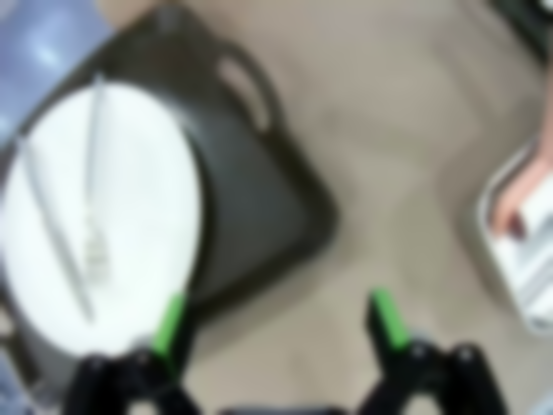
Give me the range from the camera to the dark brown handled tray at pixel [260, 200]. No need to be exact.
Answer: 10 inches.
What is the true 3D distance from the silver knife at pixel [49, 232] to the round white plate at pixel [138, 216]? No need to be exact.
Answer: 4 inches.
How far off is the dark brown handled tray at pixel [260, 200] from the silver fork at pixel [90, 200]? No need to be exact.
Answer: 6 inches.
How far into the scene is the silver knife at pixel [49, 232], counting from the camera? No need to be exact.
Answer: 10 inches.
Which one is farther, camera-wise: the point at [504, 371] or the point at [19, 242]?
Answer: The point at [19, 242].
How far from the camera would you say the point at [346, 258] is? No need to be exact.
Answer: 9 inches.
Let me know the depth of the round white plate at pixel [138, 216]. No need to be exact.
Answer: 10 inches.
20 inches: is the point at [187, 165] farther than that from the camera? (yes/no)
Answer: No.
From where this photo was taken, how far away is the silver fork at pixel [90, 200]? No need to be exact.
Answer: 10 inches.
